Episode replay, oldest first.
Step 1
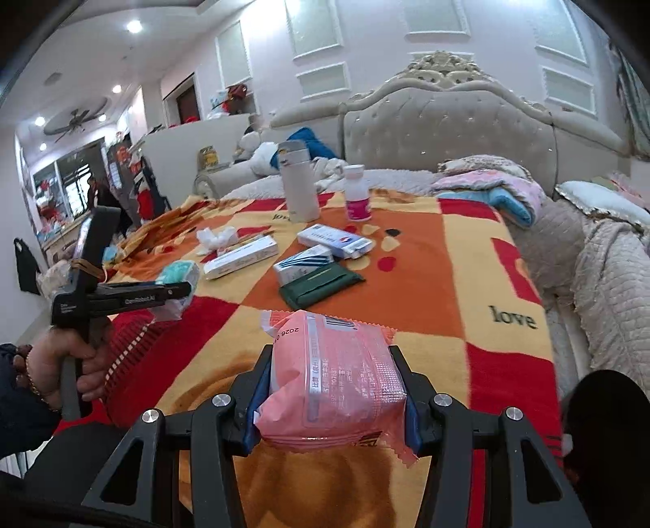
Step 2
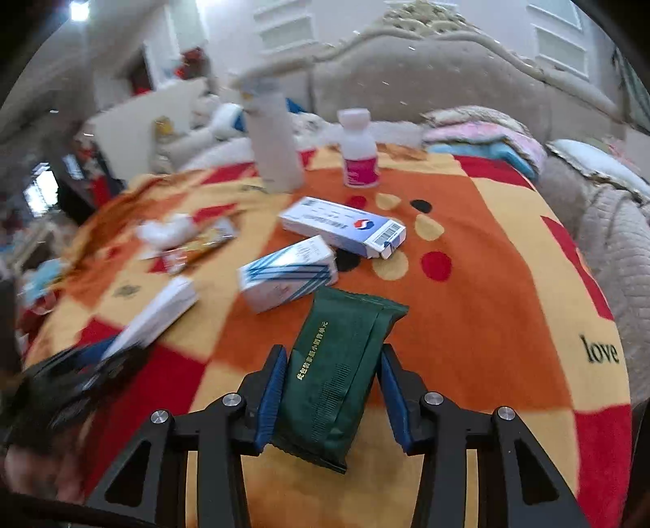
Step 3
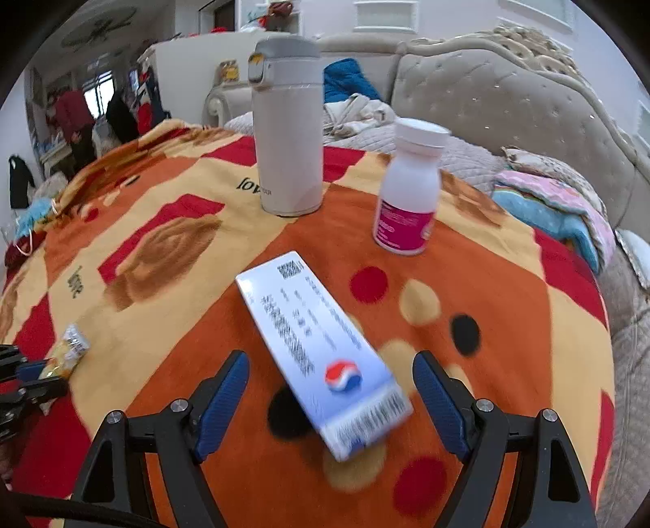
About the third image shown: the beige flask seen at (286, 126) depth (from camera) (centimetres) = 17
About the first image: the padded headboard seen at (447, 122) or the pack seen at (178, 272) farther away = padded headboard
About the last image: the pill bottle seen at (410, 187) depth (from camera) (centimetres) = 16
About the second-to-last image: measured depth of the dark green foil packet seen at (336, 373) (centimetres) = 10
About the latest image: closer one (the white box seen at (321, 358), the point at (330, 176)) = white box seen at (321, 358)
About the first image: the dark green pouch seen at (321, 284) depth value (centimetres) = 29
